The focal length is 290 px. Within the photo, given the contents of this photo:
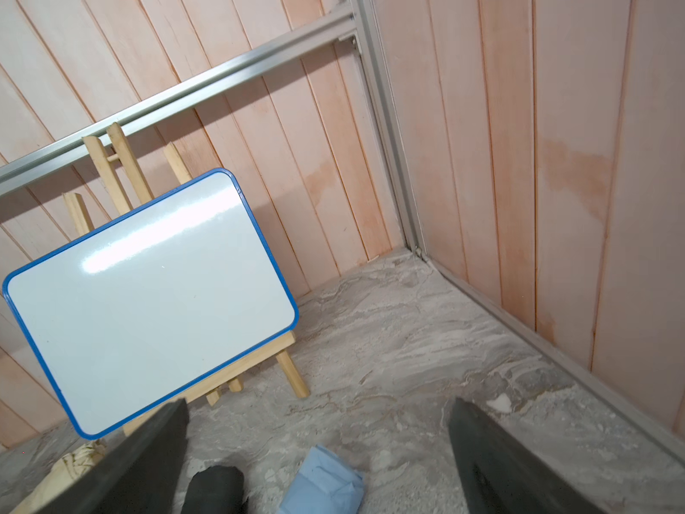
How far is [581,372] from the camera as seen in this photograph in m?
0.317

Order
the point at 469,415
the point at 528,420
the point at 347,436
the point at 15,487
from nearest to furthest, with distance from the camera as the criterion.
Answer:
the point at 469,415, the point at 528,420, the point at 347,436, the point at 15,487

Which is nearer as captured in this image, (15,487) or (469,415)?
(469,415)

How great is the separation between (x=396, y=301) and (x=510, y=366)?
179 millimetres

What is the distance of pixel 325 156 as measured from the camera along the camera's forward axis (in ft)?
1.687

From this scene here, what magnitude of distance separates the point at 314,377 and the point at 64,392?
1.005ft

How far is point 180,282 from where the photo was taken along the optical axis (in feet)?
1.100

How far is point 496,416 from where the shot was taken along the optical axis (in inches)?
11.67

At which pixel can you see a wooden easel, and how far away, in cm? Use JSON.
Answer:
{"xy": [131, 165], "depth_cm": 33.1}

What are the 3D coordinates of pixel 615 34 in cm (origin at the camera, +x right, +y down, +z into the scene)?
(16.7, -12.8, 18.9)

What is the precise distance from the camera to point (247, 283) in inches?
13.61

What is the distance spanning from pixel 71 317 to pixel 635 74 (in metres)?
0.549

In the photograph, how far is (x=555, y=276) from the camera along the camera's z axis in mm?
313

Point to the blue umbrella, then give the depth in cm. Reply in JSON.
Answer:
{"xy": [323, 485], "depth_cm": 25.1}

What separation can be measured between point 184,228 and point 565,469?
0.429 m

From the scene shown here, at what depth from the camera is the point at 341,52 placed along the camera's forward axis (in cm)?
44.7

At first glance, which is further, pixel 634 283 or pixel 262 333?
pixel 262 333

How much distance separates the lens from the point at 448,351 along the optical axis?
1.214 ft

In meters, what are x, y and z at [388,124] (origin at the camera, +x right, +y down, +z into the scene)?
(0.073, -0.200, 0.469)
